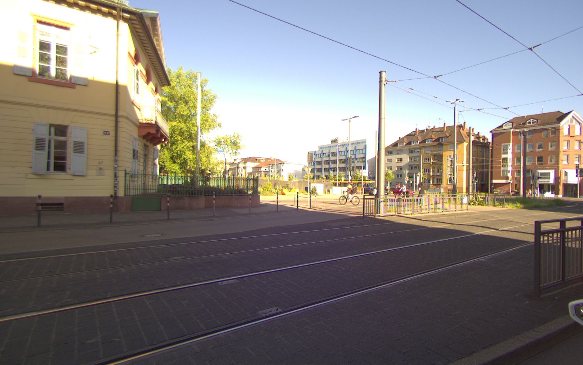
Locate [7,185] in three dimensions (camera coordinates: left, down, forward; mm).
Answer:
(11325, 40, 11835)

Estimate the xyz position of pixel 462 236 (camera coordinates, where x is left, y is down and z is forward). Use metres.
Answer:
(-4.69, 1.37, 8.28)

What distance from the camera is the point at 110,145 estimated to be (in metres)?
13.7

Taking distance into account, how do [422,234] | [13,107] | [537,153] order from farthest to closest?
[537,153] > [13,107] > [422,234]

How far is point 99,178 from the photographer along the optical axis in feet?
44.2

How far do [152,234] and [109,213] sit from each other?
596 cm

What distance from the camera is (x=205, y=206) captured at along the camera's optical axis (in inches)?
634

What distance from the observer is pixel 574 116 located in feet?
233

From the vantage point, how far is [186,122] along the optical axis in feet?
165

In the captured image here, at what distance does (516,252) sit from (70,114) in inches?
642

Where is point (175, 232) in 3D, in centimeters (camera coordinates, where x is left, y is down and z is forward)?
(342, 133, 863)

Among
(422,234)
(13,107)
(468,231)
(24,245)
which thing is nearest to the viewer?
(24,245)

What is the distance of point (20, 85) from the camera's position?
39.3 ft

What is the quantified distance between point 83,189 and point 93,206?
2.75 feet

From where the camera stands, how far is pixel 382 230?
919 cm

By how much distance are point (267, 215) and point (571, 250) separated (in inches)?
413

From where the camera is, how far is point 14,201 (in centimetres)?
1194

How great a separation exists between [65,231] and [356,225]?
29.4ft

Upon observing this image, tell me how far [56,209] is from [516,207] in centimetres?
2543

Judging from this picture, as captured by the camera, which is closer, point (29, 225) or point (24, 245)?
point (24, 245)

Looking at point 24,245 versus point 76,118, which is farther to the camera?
point 76,118

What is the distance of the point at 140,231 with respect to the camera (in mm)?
8867
